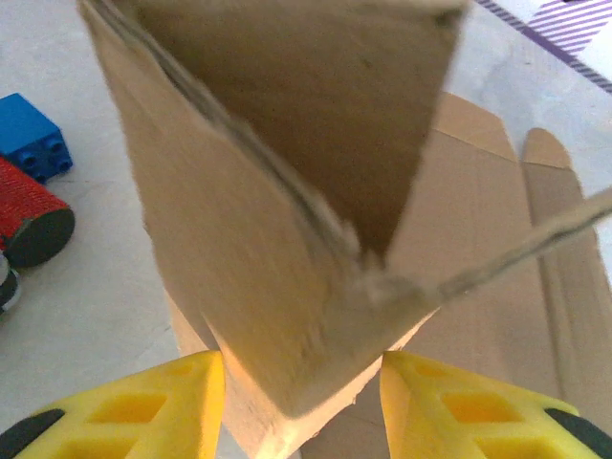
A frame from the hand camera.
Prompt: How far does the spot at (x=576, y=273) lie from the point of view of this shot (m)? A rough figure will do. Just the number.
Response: 0.30

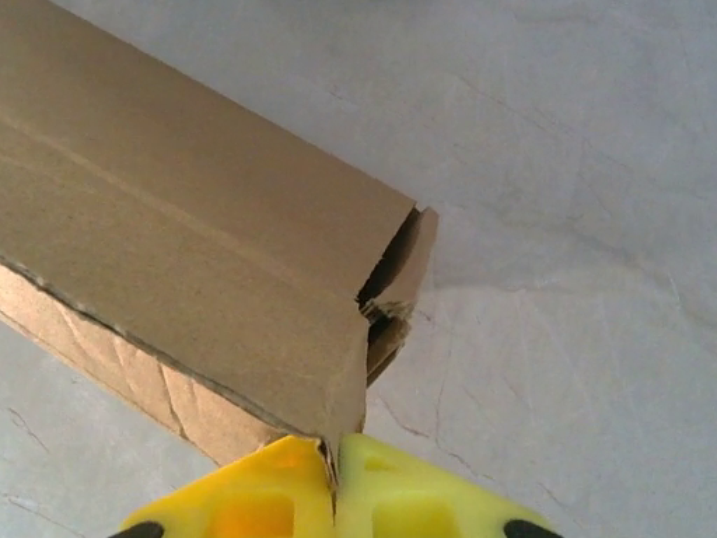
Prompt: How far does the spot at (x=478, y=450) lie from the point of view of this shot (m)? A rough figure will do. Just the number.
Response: 0.26

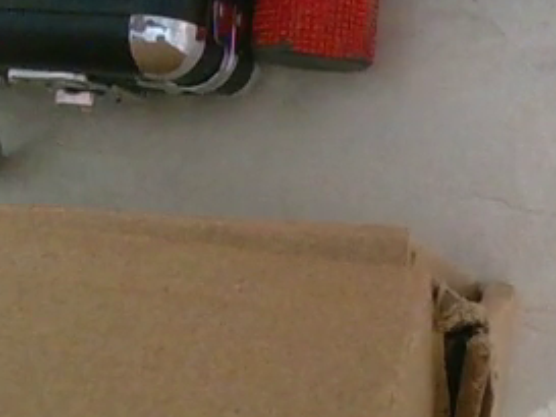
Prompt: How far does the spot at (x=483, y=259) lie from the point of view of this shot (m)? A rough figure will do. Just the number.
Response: 0.25

